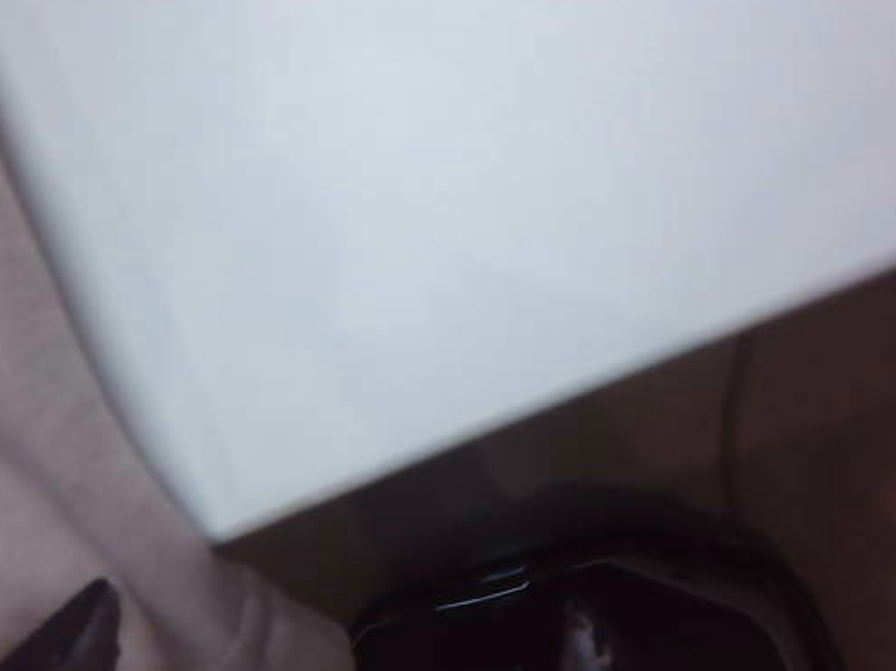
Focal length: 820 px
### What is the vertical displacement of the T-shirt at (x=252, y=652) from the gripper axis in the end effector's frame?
Down by 0.022 m.

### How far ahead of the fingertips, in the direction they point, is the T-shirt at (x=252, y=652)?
About 0.009 m.

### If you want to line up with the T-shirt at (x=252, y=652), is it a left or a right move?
Left.

